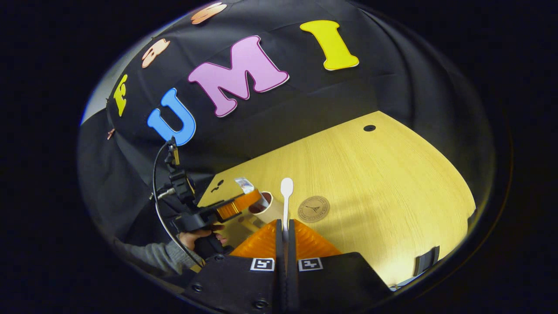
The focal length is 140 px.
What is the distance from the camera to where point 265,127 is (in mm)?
656

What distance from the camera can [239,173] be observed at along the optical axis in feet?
2.449

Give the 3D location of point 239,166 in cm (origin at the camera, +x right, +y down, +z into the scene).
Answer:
(-24.5, 4.0, 82.0)

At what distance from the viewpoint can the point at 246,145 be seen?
28.74 inches

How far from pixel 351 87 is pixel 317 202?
564 millimetres

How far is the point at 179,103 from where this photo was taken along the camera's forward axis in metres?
0.497

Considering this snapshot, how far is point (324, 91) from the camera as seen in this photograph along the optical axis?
0.518 m

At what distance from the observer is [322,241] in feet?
0.285

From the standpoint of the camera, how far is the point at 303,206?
1.209 feet

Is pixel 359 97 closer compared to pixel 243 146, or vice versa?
pixel 359 97

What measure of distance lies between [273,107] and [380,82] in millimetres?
555

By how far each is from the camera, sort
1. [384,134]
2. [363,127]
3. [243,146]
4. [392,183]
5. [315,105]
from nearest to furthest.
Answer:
1. [392,183]
2. [384,134]
3. [363,127]
4. [315,105]
5. [243,146]

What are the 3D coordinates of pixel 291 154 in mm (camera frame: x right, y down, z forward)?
(55, -34, 647)

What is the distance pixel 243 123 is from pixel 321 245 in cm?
64.6

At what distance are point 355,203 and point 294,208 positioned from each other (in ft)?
0.571

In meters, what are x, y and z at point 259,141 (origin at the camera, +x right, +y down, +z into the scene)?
(-0.109, -0.113, 0.719)

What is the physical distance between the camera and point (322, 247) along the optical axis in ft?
0.261

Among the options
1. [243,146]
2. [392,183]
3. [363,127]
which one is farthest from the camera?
[243,146]

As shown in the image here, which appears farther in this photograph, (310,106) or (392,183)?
(310,106)

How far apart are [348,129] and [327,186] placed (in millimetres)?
347

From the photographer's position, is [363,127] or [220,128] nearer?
[363,127]

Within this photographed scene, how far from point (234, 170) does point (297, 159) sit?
42.6 cm

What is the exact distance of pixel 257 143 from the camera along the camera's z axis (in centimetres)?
72.6
